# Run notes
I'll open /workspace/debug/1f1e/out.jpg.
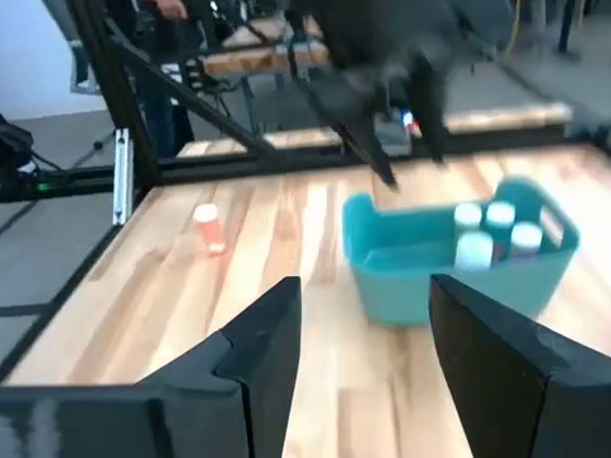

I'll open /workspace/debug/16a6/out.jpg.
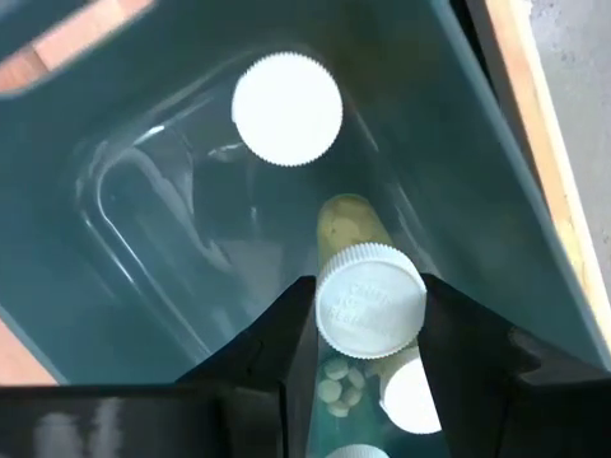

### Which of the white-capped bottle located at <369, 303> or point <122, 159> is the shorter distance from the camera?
The white-capped bottle located at <369, 303> is in front.

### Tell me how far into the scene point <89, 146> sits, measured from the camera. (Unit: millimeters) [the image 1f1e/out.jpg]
Approximately 3383 millimetres.

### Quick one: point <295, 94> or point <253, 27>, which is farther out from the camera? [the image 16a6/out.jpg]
Farther: point <253, 27>

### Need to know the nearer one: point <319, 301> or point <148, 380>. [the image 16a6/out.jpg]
Point <319, 301> sits closer.

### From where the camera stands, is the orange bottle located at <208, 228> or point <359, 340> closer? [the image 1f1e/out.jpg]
Point <359, 340> sits closer.

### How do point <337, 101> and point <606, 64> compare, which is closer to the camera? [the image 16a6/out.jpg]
Point <337, 101> is nearer the lens.

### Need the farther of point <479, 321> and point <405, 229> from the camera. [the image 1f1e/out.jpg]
Point <405, 229> is more distant.

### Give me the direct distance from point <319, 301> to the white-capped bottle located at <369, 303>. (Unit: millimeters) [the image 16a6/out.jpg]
It comes to 11 millimetres.

